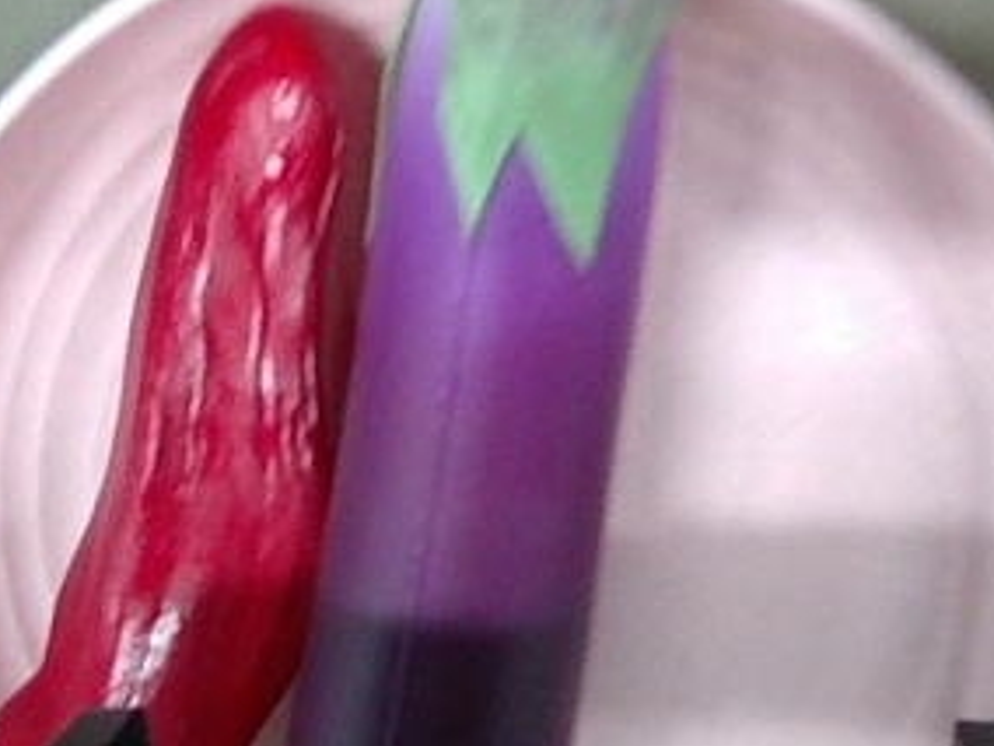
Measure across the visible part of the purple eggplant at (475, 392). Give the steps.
Actual size ≈ 3.5 cm
Opposite edges: (353, 372), (619, 416)
Apparent size = √((619 − 353)² + (416 − 372)²) = 270 px
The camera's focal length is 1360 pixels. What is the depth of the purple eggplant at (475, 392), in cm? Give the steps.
Depth = focal length × actual size / apparent size = 1360 × 3.5 / 270 = 17.6 cm
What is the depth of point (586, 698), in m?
0.222
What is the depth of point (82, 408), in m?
0.222
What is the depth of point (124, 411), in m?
0.195
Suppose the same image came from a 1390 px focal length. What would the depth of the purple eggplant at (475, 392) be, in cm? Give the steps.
Depth = focal length × actual size / apparent size = 1390 × 3.5 / 270 = 18.0 cm
